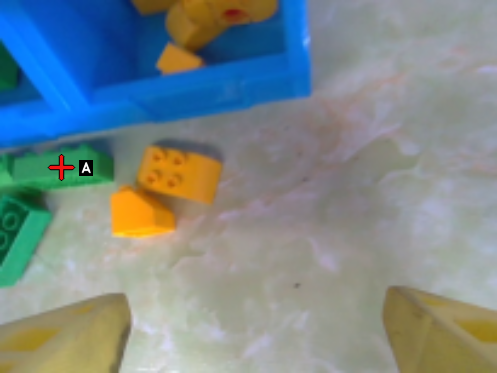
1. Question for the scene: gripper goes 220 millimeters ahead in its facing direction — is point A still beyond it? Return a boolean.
false
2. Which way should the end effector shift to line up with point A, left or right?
left
